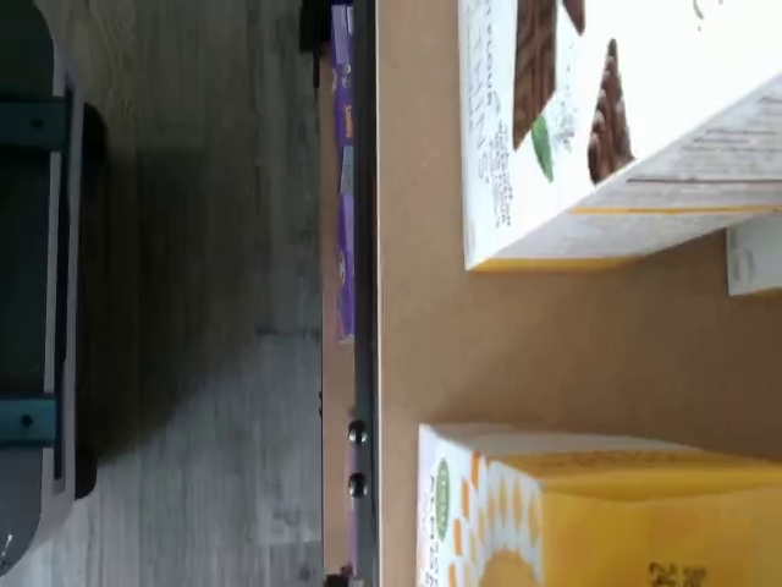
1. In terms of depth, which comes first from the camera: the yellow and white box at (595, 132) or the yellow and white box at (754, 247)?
The yellow and white box at (595, 132).
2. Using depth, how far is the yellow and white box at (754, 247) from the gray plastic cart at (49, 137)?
~0.54 meters.
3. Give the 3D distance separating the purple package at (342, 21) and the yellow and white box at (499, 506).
~0.66 meters.
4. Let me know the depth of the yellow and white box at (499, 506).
~0.13 meters.
